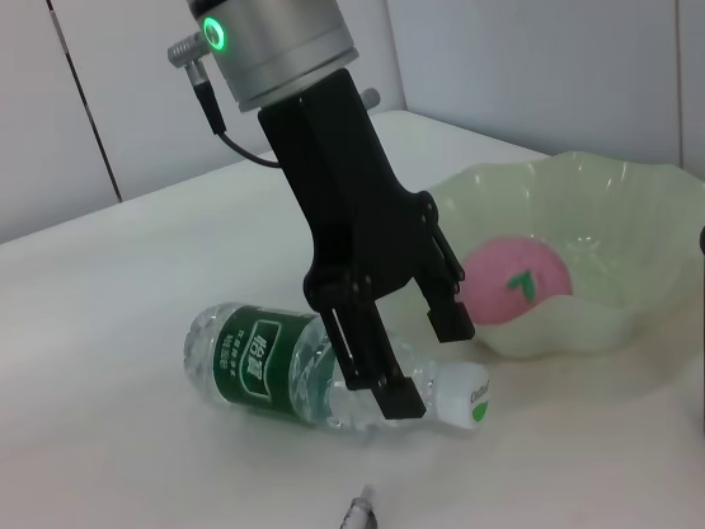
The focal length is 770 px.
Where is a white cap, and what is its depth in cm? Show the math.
Location: (464, 383)
Edge pixels: (462, 363), (462, 426)
Apparent size = 426 − 363 = 63 px
Actual size ≈ 3.1 cm
Distance = focal length × actual size / apparent size = 770 × 3.1 / 63 = 37.9 cm
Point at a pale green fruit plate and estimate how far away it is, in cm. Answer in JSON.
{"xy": [624, 221], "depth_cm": 52.7}
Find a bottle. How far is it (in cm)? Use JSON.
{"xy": [257, 357], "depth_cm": 42.5}
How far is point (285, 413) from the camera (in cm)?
43.3
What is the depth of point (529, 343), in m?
0.42
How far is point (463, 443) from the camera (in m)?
0.40
